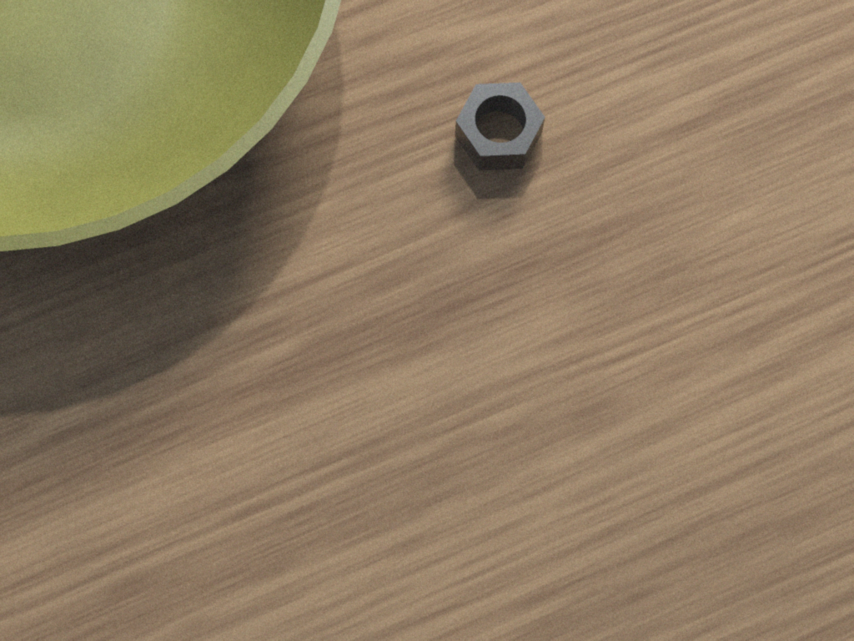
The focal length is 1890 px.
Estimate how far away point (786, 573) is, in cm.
37.3
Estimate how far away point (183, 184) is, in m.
0.363
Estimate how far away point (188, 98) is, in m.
0.394
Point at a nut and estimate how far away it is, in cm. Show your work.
Pixel: (510, 104)
Opposite edges: (455, 126), (543, 126)
Size in pixels = 543 − 455 = 88 px
True size ≈ 1.8 cm
Depth = focal length × true size / size in pixels = 1890 × 1.8 / 88 = 38.7 cm
